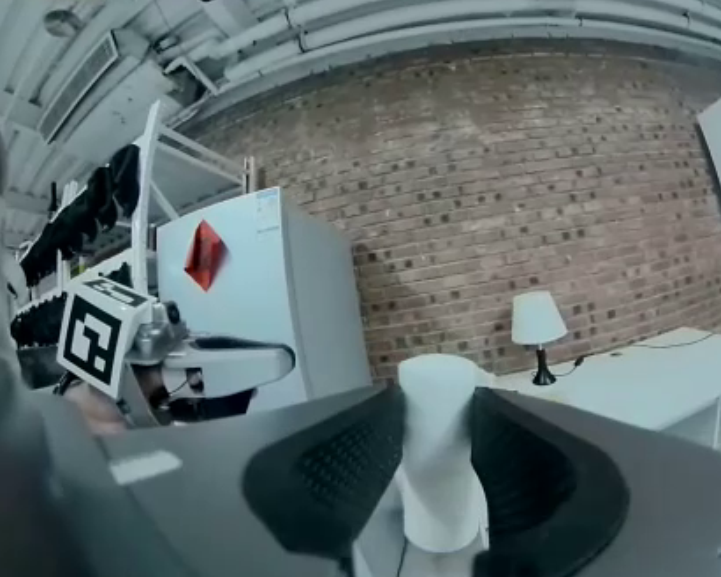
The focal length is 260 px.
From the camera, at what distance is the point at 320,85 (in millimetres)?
1330

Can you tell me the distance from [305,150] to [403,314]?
1004 mm

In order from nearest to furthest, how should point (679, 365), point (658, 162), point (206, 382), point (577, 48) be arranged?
1. point (206, 382)
2. point (679, 365)
3. point (658, 162)
4. point (577, 48)

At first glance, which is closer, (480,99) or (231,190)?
(480,99)

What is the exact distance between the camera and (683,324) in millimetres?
699

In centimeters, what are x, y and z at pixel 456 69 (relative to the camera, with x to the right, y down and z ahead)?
(43.6, -116.4, 106.2)

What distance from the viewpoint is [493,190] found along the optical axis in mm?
1034

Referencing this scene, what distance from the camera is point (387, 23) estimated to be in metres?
0.94

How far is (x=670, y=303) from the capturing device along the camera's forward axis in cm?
72.8

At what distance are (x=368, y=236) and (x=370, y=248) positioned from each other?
5.9 centimetres

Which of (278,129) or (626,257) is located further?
(278,129)

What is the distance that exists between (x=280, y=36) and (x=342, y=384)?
5.721 ft

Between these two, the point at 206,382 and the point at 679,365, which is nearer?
the point at 206,382

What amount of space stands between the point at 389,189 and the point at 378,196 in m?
0.06

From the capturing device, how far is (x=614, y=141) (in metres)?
0.79

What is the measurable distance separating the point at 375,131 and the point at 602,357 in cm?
154.7

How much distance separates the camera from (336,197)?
1294 mm

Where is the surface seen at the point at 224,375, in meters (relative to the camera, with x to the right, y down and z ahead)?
(-0.116, 0.073, 0.223)

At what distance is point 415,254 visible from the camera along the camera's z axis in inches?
45.99

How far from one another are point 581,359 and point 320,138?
169.4 centimetres

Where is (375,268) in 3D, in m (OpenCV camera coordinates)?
(0.067, -0.093, 1.235)

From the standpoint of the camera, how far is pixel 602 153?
32.44 inches

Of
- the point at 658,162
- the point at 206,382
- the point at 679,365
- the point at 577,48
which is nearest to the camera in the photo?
the point at 206,382
